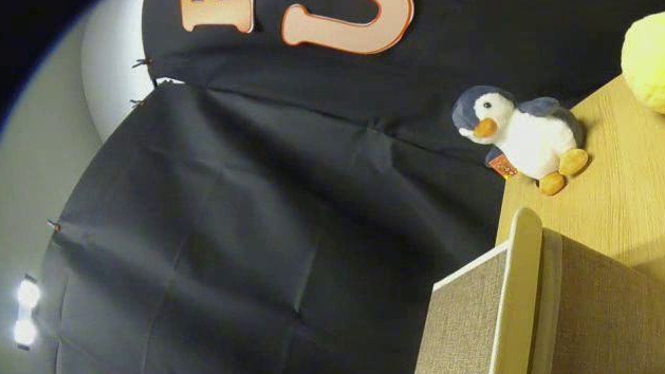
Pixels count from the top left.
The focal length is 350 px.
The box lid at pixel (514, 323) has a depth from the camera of 13.5 centimeters.
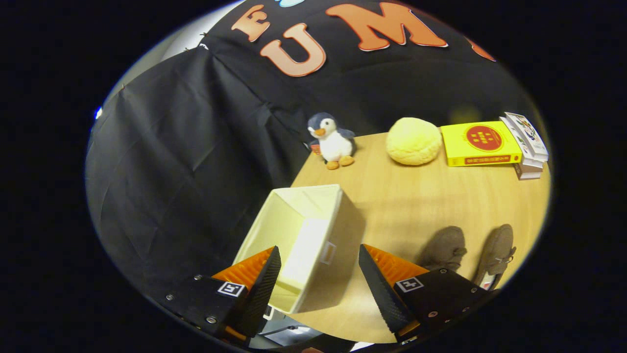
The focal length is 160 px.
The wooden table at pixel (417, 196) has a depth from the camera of 35.1 centimeters.
